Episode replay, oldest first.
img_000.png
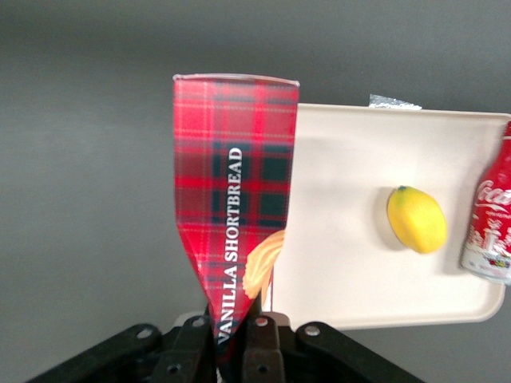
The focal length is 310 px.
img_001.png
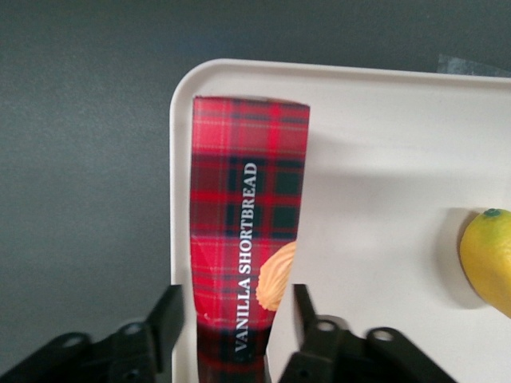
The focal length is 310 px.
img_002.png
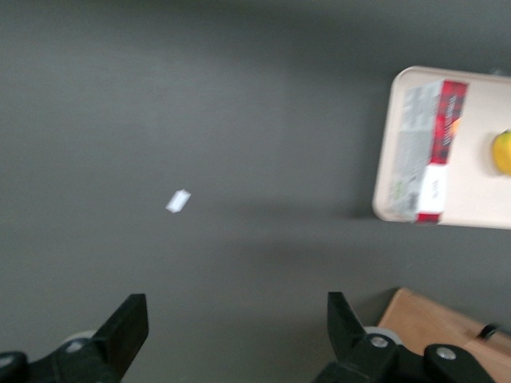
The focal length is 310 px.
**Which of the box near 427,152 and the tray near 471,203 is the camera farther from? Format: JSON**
{"value": "tray"}

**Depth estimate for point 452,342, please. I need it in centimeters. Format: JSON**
{"value_cm": 44.0}

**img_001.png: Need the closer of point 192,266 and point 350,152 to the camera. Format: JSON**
{"value": "point 192,266"}

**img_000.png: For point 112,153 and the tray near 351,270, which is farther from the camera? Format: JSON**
{"value": "tray near 351,270"}

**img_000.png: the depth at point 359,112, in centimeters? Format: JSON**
{"value_cm": 35.1}

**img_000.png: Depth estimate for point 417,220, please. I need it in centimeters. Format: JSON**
{"value_cm": 33.3}

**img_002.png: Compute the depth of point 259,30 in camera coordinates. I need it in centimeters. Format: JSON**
{"value_cm": 49.3}

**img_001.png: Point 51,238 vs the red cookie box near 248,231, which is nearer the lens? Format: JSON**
{"value": "red cookie box near 248,231"}

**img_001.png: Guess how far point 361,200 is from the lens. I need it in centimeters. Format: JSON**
{"value_cm": 22.3}

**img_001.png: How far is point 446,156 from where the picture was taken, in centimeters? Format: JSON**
{"value_cm": 22.4}

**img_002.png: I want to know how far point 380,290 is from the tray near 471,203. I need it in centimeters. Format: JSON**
{"value_cm": 23.9}

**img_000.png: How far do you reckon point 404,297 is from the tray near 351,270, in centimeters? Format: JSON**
{"value_cm": 8.4}

